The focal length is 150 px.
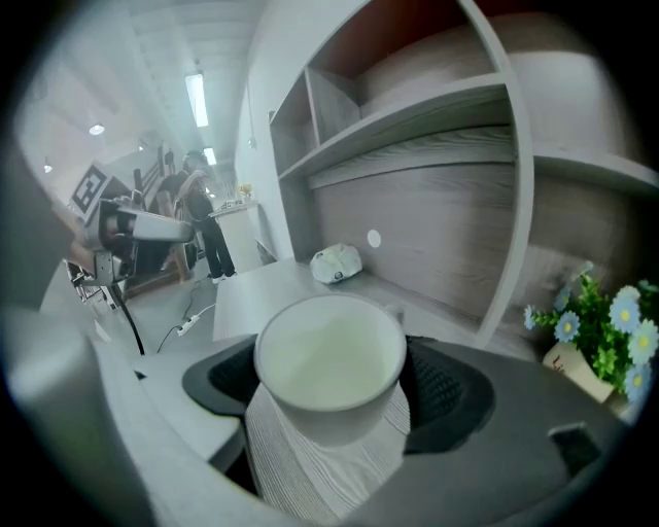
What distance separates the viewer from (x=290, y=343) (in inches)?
2.84

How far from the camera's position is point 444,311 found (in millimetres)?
281

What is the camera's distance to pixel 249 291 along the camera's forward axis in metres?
0.48

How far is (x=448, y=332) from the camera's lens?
231 millimetres

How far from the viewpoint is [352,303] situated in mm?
90

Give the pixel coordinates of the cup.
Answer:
(331,358)

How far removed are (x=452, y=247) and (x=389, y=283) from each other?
19.6 cm

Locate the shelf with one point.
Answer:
(434, 112)

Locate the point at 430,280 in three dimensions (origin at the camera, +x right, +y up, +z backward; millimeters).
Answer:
(227, -43, -314)

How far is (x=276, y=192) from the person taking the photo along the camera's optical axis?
106.4cm

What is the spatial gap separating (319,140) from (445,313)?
443mm

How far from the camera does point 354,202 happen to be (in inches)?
17.26

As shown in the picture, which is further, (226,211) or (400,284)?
(226,211)

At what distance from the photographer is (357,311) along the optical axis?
8.5 cm

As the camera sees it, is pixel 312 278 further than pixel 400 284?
Yes

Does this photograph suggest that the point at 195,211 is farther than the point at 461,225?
Yes

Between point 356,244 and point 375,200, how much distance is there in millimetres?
163

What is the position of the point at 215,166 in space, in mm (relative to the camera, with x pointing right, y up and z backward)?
(-2937, 2443, -3070)

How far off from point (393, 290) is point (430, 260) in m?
0.12
